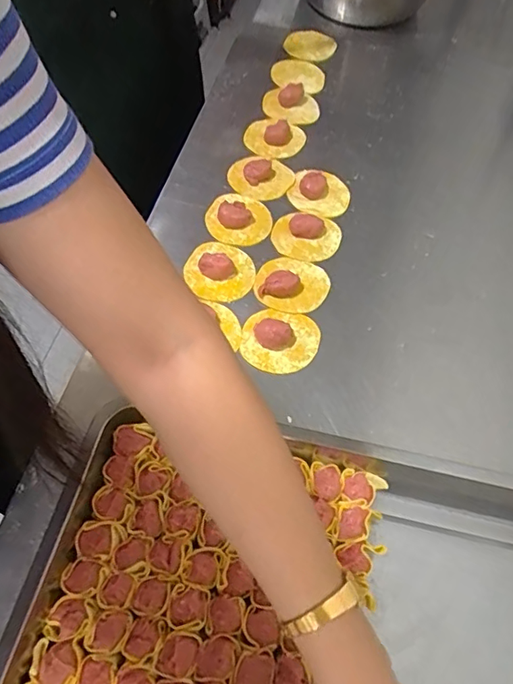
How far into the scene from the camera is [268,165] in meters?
0.70

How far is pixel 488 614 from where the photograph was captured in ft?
1.43

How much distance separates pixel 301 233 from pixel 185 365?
16.12 inches

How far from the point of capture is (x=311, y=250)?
63.3cm

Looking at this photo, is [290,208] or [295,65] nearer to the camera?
[290,208]

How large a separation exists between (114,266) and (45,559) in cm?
26.6

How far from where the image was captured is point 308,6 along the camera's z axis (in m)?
0.96

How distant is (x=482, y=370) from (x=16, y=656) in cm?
50.5

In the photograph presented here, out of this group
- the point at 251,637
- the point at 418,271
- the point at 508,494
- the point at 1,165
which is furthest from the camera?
the point at 418,271

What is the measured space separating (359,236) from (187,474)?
456 mm

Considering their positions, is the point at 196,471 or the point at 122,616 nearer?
the point at 196,471

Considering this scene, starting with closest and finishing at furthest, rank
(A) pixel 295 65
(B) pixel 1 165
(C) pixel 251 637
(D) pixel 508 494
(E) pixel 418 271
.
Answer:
(B) pixel 1 165 → (C) pixel 251 637 → (D) pixel 508 494 → (E) pixel 418 271 → (A) pixel 295 65

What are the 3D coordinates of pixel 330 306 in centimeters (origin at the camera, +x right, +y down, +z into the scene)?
(8.5, -4.1, 59.4)

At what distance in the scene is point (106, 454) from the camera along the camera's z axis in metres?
0.46

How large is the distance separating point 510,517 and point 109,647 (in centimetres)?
35.3

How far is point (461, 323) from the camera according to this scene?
1.968 feet

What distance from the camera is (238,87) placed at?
797 millimetres

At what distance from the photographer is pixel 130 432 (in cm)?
46.5

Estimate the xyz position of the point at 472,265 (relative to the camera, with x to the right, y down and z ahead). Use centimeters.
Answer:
(27.1, -9.6, 64.5)

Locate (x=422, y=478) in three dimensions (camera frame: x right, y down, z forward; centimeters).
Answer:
(14.7, 12.1, 45.5)

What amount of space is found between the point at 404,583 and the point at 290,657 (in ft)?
0.40

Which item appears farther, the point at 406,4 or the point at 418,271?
the point at 406,4

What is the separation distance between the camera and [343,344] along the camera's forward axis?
563 millimetres
